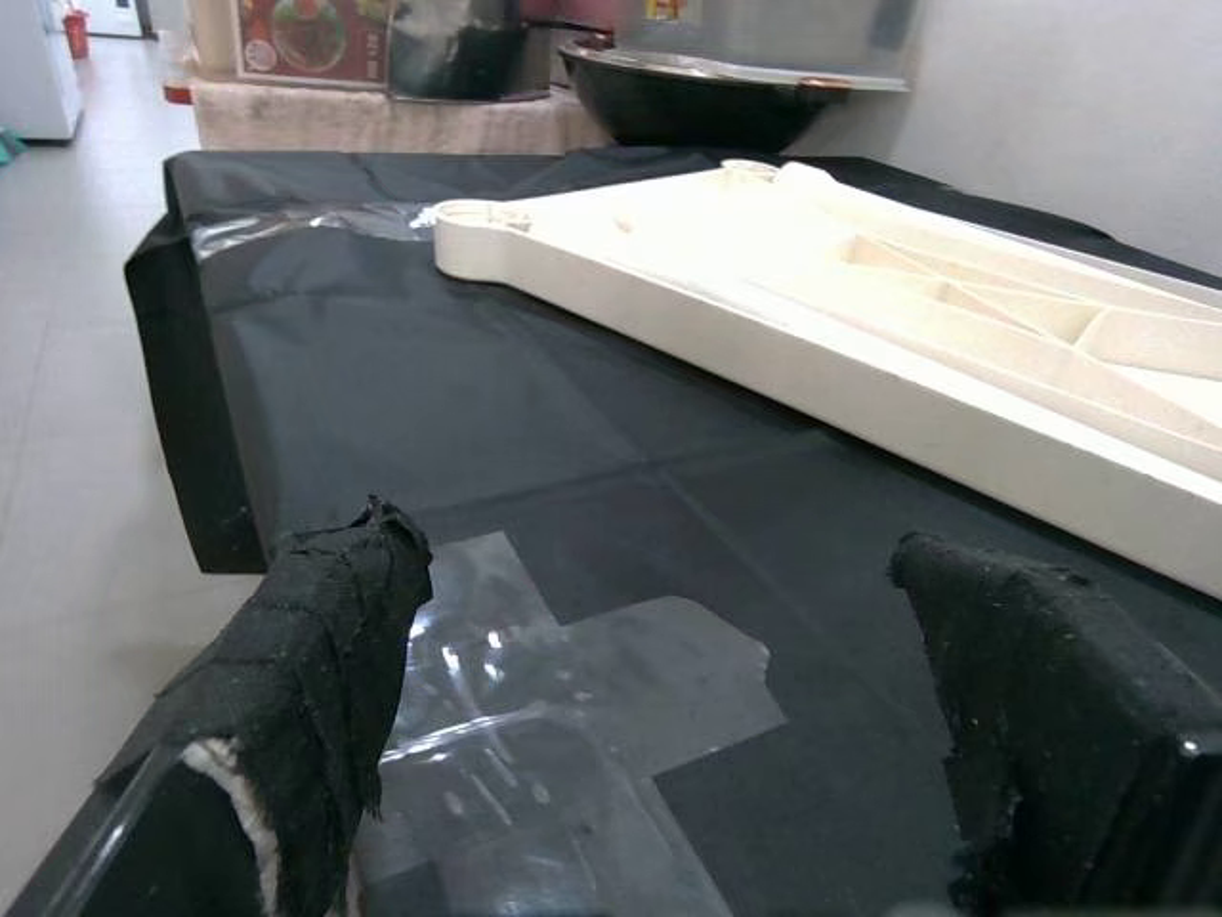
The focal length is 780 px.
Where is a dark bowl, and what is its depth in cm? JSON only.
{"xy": [770, 113], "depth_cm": 83.0}
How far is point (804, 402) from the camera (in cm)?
35.3
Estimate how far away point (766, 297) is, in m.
0.441
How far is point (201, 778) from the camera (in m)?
0.056
